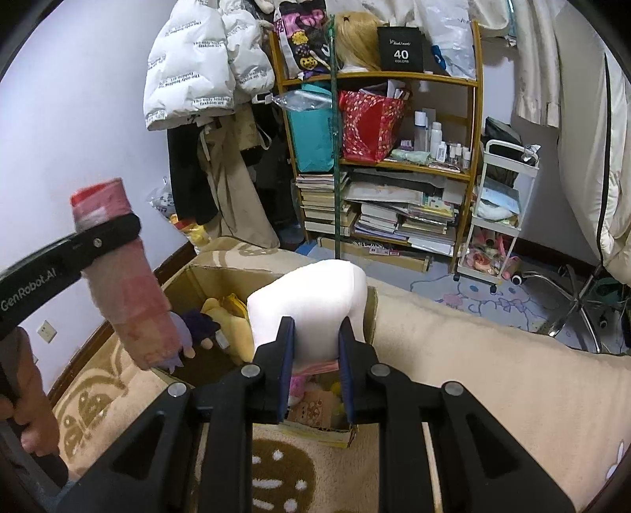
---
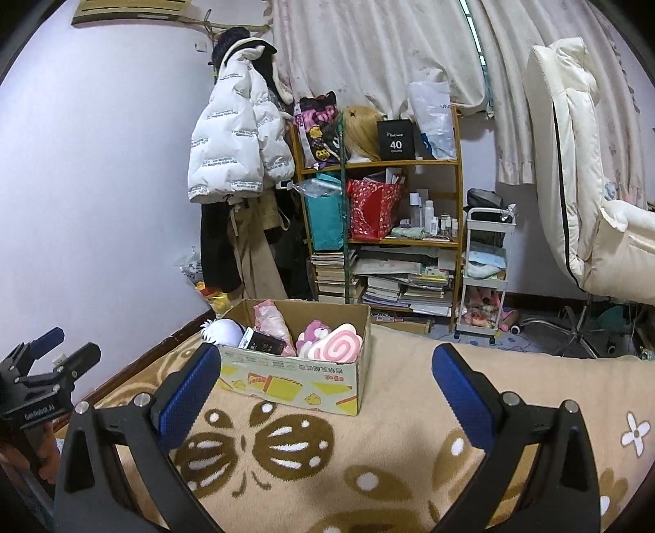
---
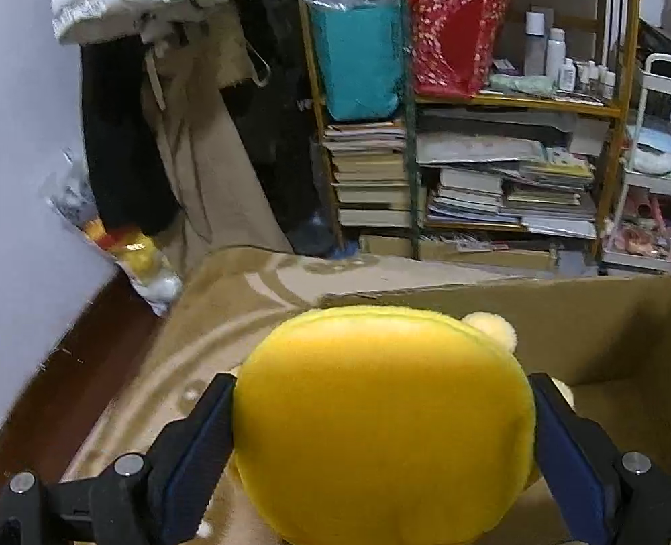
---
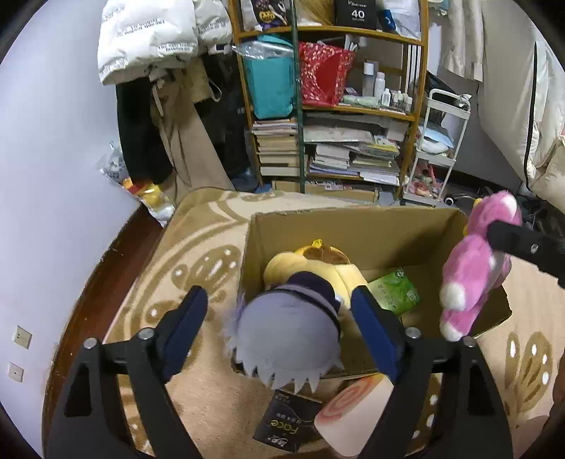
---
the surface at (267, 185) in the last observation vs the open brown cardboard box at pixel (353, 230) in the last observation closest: The open brown cardboard box at pixel (353, 230) in the last observation
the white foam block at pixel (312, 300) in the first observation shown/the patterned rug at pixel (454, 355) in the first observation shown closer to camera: The white foam block
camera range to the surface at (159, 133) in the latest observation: 692 mm
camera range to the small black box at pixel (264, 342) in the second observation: 353 mm
